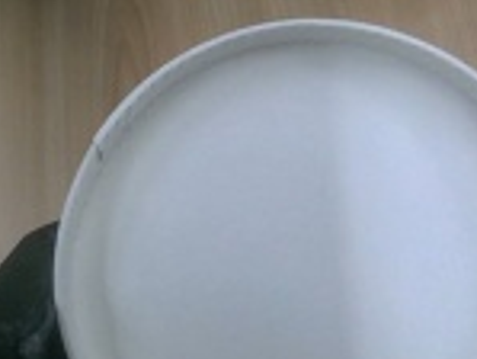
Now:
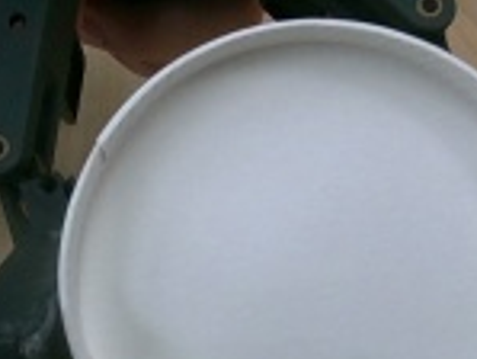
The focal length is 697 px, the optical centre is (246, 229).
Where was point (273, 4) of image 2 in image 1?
hidden
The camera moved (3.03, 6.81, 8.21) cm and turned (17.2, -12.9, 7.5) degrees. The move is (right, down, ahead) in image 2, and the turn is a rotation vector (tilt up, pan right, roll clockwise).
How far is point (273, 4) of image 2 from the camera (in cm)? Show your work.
Same point in image 1: hidden, so can't triangulate
Depth by eye ≈ 16.7 cm
